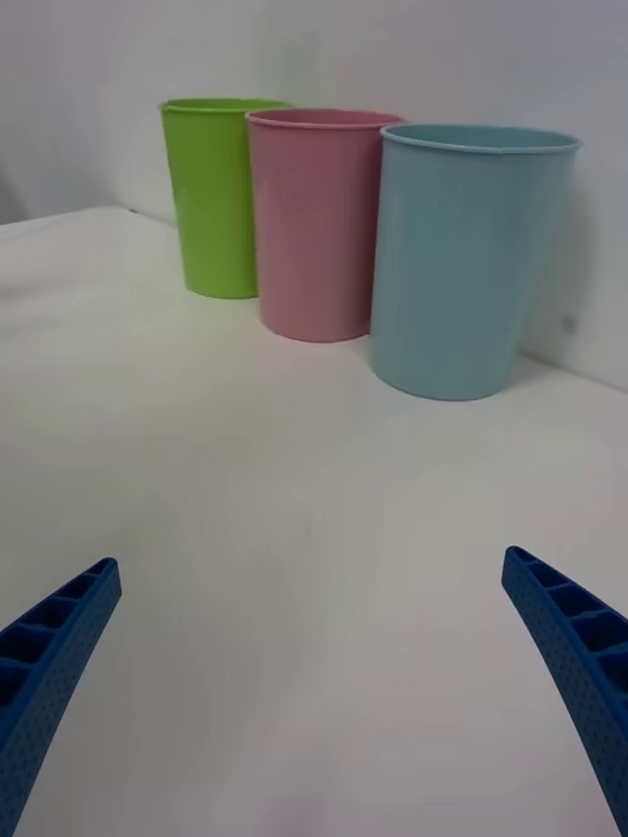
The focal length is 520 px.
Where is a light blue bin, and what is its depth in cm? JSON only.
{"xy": [463, 237], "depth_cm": 40.6}
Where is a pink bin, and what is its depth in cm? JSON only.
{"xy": [314, 192], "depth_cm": 49.4}
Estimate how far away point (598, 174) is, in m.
0.459
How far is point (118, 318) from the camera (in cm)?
63.5
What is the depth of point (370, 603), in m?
0.314
